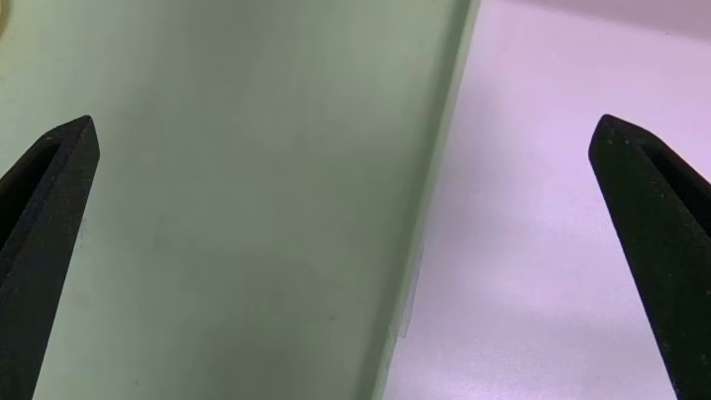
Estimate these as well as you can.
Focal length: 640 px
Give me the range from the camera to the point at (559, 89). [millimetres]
215

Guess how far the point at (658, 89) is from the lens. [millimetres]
215

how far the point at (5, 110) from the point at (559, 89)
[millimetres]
188

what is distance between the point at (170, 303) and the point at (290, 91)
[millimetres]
80

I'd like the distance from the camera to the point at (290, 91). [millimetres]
212

